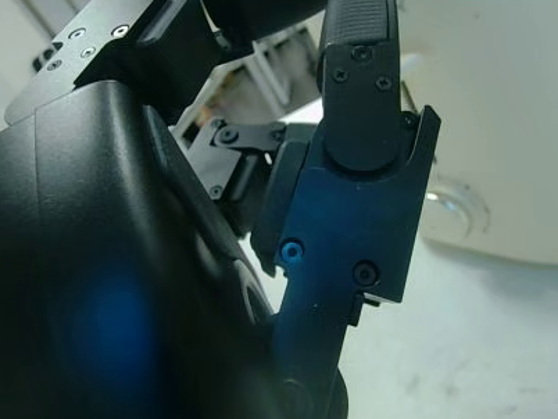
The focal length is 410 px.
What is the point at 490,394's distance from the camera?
0.180m

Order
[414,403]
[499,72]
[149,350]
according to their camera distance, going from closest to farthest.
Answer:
[149,350]
[499,72]
[414,403]

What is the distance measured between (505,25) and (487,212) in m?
0.088

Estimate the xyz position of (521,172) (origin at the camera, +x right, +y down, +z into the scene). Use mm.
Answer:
(102, -16, 175)

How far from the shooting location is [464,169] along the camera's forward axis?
7.47 inches

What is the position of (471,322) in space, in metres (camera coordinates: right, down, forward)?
(0.095, 0.056, 0.209)

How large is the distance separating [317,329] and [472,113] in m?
0.143

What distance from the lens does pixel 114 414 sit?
0.043 m

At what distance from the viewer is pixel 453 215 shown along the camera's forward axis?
0.202 metres

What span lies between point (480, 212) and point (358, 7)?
6.40 inches

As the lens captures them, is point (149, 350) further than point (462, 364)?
No

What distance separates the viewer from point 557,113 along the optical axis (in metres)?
0.155

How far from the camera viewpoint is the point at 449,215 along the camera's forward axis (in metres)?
0.204

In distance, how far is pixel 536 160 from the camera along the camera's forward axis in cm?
16.8

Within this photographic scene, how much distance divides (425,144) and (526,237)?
165 mm

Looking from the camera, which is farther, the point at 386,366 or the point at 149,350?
the point at 386,366

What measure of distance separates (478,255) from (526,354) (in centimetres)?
6.4

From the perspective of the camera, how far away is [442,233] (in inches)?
8.59

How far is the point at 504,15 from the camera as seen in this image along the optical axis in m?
0.140

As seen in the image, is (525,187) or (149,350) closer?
(149,350)

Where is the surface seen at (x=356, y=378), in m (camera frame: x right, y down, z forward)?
(0.040, 0.087, 0.218)

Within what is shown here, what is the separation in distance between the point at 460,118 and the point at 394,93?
13.0cm

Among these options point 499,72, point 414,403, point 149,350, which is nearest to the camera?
point 149,350
